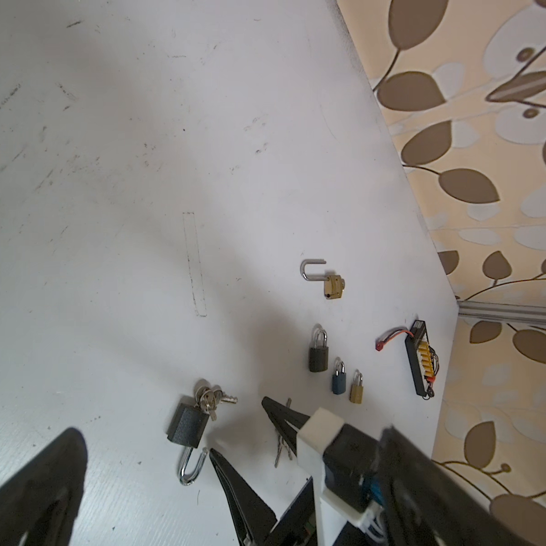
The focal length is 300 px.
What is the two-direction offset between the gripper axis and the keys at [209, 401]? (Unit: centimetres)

left by 2.0 cm, down by 13.7 cm

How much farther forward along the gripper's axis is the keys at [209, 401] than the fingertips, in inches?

5.5 in

